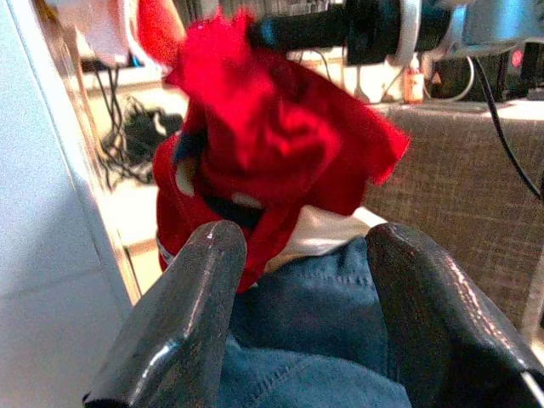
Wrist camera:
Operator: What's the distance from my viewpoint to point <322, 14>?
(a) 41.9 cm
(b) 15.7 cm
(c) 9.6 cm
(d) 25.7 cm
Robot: d
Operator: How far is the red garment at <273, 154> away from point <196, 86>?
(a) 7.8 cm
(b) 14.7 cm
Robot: a
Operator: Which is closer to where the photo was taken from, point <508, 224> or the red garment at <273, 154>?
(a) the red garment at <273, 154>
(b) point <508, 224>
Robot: a
